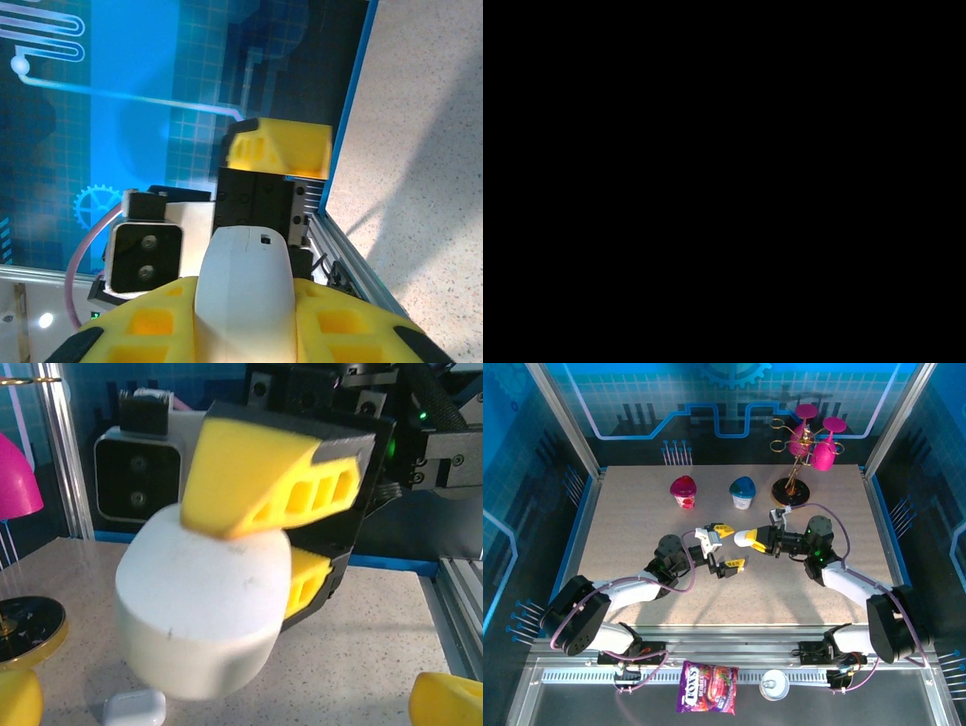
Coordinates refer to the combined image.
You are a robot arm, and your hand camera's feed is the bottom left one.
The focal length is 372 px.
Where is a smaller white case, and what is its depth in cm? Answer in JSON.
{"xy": [134, 712], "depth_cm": 34.3}
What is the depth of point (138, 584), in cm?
7.7
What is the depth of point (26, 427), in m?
0.690
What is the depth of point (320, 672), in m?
0.406
